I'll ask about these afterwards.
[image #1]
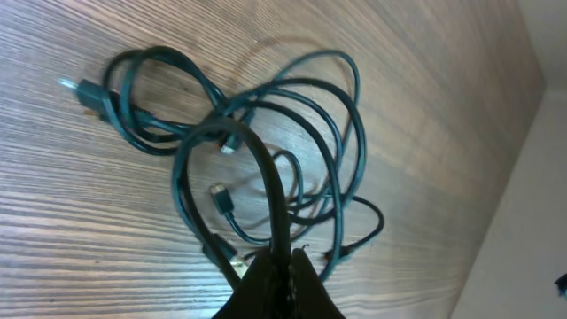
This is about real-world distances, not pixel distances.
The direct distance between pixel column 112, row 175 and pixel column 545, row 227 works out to 98 cm.
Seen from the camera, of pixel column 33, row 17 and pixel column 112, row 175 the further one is pixel column 112, row 175.
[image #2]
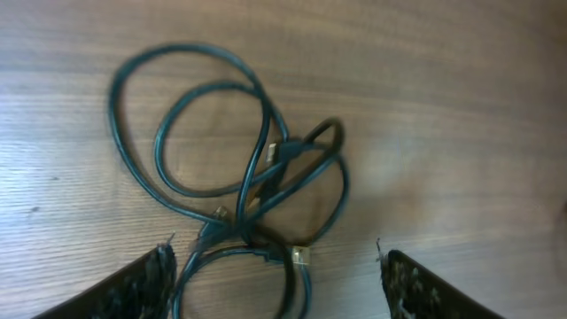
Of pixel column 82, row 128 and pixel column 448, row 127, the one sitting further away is pixel column 448, row 127.
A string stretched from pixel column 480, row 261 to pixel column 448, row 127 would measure 16 cm.
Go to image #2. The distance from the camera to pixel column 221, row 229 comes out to 22 cm.
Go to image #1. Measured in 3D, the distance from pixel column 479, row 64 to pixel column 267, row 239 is 51 cm.
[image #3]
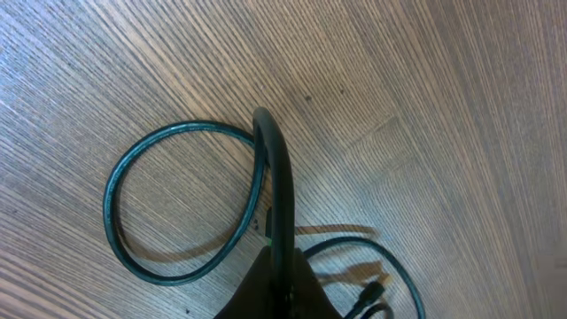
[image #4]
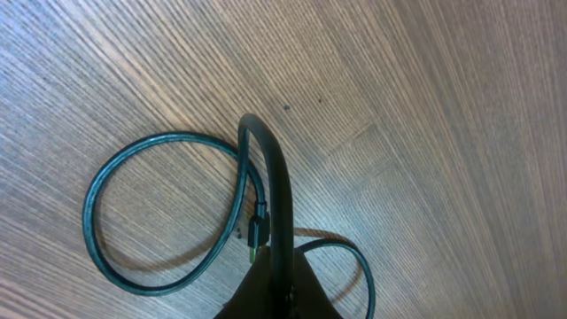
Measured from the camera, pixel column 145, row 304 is 19 cm away.
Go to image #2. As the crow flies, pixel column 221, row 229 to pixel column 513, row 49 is 43 cm.
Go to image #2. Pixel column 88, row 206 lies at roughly 19 cm from the camera.
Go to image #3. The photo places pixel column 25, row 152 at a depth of 13 cm.
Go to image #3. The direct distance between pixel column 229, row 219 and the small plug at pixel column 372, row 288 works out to 15 cm.
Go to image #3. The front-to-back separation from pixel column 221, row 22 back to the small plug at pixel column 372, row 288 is 11 cm.
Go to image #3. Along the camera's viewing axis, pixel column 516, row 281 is 31 cm out.
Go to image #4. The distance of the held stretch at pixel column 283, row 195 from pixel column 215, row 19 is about 11 cm.
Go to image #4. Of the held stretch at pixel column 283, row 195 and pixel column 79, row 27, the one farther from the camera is pixel column 79, row 27.
